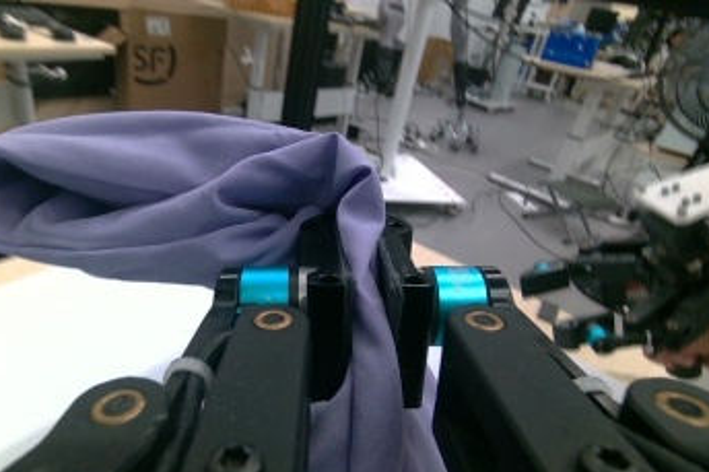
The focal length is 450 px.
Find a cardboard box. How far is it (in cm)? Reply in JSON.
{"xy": [170, 54], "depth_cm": 236.0}
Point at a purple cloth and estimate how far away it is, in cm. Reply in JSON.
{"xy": [163, 196], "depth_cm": 11.2}
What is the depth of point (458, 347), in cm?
6.9
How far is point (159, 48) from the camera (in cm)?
231.7
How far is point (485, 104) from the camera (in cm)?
452.4
